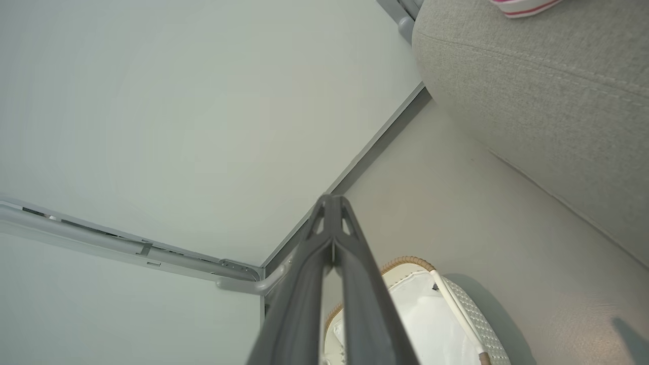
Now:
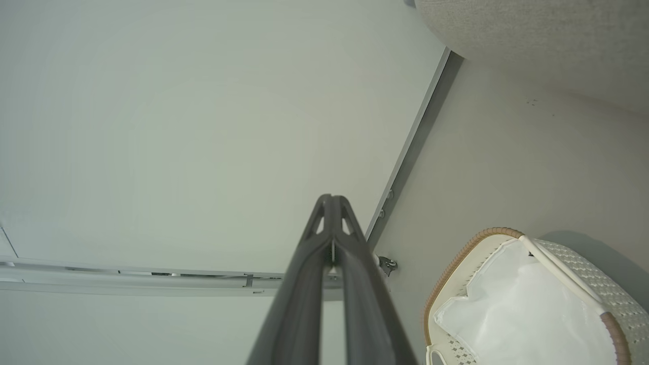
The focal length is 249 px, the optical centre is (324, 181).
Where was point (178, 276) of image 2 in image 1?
[58, 221]
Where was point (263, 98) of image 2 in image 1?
[232, 60]
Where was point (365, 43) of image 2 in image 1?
[351, 51]
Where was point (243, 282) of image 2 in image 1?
[138, 248]
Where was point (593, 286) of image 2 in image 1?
[477, 327]
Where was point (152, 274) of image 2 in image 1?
[23, 209]
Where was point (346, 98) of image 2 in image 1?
[316, 96]
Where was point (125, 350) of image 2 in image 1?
out of view
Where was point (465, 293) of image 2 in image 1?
hidden
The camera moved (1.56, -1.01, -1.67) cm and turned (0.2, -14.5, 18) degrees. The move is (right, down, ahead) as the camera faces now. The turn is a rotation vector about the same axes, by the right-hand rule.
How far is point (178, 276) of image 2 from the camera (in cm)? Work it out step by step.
In image 1: (58, 221)
Lens distortion: too large to triangulate
Estimated depth ≈ 85.9 cm
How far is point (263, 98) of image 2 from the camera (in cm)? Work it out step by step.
In image 1: (232, 60)
Lens distortion: small
Corrected for the turn = (232, 60) rotated by (-0.2, 14.5, -18) degrees = (268, 92)
Disparity in y = 92 - 98 = -6 px, too small to triangulate
Estimated depth ≈ 63.1 cm
